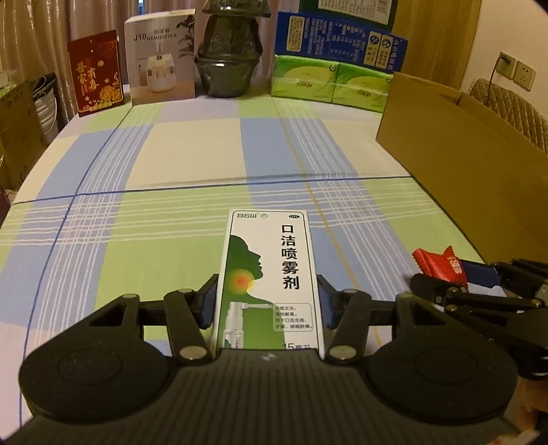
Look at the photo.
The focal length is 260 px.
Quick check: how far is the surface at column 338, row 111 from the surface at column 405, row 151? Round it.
19 centimeters.

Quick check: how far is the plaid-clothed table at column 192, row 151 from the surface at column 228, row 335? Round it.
27 centimeters.

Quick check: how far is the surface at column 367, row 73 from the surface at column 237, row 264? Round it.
49 centimeters.

